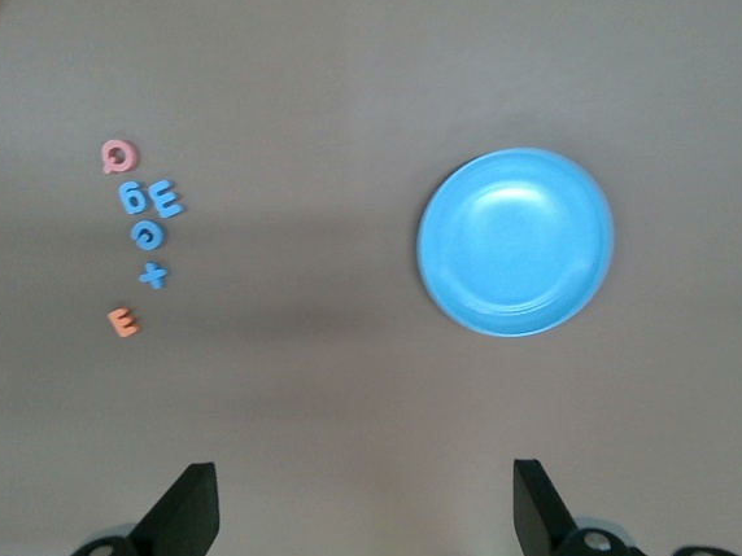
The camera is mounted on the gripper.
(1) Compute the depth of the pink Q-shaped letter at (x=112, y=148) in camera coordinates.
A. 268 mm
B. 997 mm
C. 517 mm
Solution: C. 517 mm
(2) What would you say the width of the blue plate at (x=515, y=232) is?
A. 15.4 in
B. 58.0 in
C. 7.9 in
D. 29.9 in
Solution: C. 7.9 in
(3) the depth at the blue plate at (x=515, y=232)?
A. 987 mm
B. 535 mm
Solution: B. 535 mm
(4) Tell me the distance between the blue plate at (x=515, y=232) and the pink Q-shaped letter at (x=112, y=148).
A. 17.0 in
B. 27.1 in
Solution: A. 17.0 in
